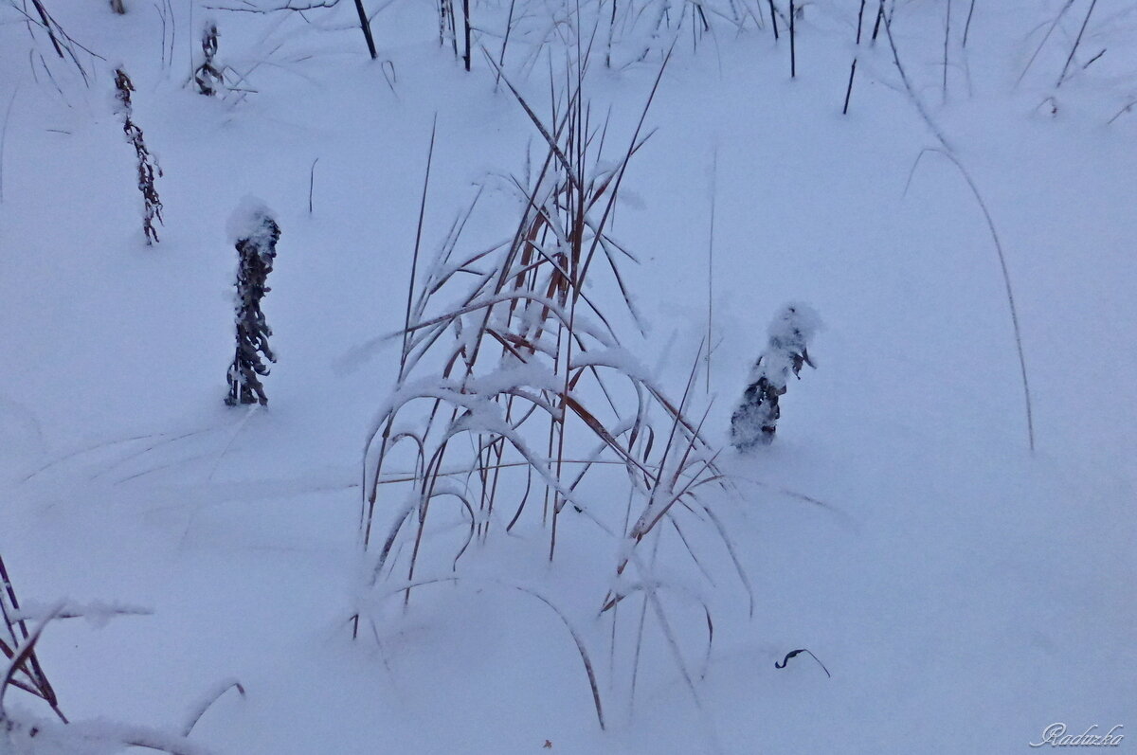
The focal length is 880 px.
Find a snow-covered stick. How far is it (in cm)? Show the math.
Location: (248, 300)
Edge pixels: (248, 403), (255, 200)
Apparent size = √((255 - 248)² + (403 - 200)²) = 203 px
Real size ≈ 23.0 cm
Distance from the camera = focal length × real size / apparent size = 880 × 23.0 / 203 = 99.7 cm
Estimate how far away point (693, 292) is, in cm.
130.6
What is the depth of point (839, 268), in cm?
132.8
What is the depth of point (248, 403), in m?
1.11
